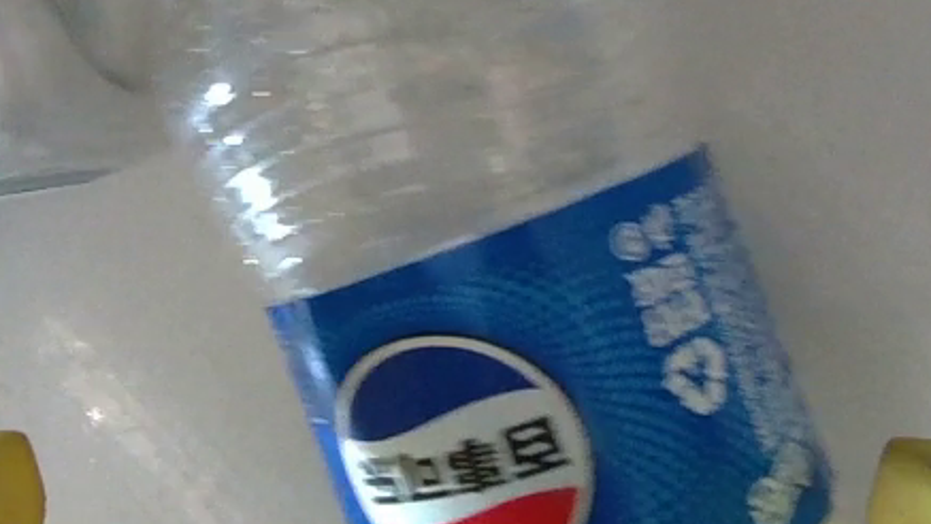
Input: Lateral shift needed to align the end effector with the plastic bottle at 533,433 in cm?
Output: 0.7 centimeters right
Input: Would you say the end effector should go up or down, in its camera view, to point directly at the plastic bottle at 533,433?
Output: up
